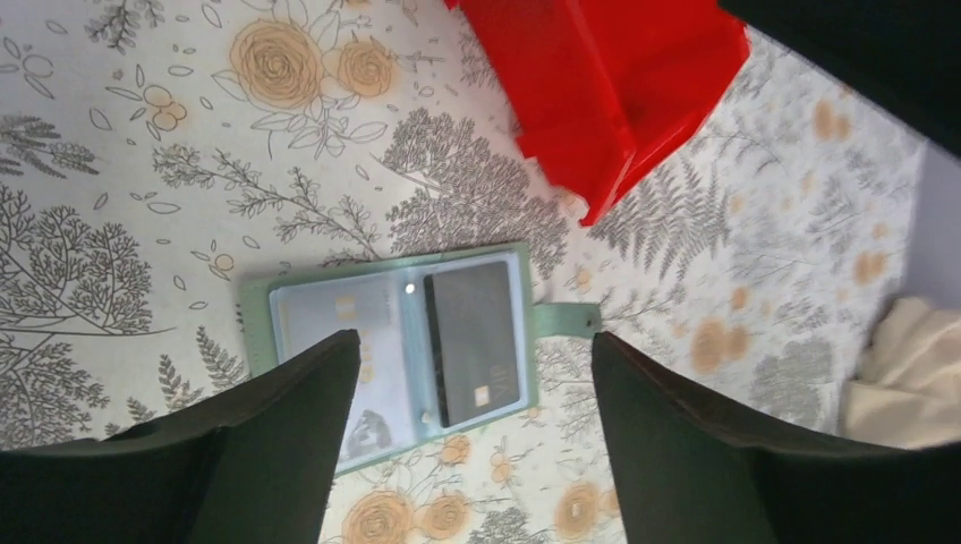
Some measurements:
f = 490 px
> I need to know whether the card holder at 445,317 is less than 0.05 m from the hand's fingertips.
No
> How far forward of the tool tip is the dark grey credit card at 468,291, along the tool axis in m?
0.085
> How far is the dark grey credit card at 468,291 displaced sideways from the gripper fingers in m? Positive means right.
-0.006
